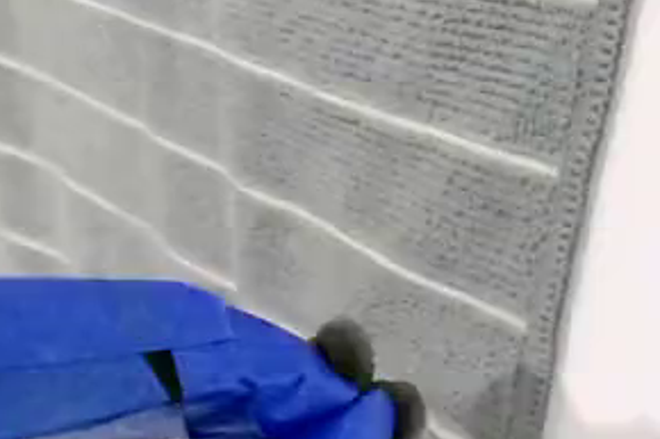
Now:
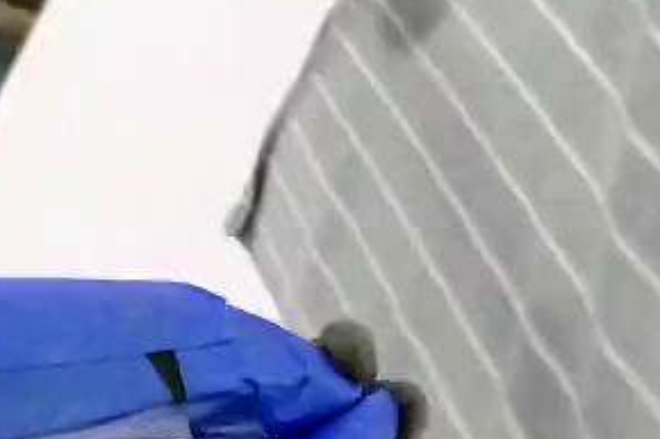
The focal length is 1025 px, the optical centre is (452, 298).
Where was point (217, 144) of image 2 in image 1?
out of view
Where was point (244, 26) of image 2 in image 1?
out of view
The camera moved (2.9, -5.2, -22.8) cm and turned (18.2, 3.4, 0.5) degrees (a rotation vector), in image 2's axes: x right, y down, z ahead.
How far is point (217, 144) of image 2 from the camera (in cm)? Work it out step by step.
Match in image 1: out of view, so can't triangulate
Estimated depth ~ 45.0 cm
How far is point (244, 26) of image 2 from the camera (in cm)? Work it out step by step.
Match in image 1: out of view, so can't triangulate
Estimated depth ~ 43.9 cm
